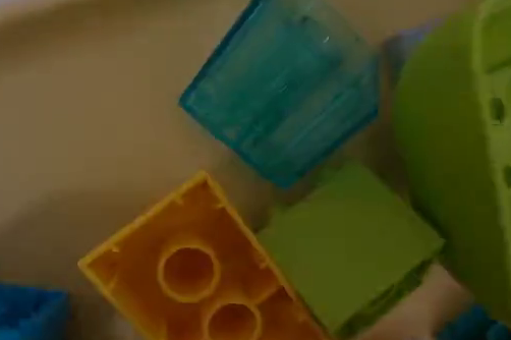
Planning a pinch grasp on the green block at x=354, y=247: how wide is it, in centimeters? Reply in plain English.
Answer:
The real-world width of the green block at x=354, y=247 is close to 3.3 centimeters.
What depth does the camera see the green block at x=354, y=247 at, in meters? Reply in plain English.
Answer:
The camera is separated from the green block at x=354, y=247 by 0.092 meters.
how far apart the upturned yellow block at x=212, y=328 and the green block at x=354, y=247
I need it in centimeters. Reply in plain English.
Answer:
The green block at x=354, y=247 lies at a distance from the upturned yellow block at x=212, y=328 of about 3.8 centimeters.
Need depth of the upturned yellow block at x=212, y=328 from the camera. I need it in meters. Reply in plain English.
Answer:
From the viewpoint of this photo, the upturned yellow block at x=212, y=328 is 0.092 meters away.
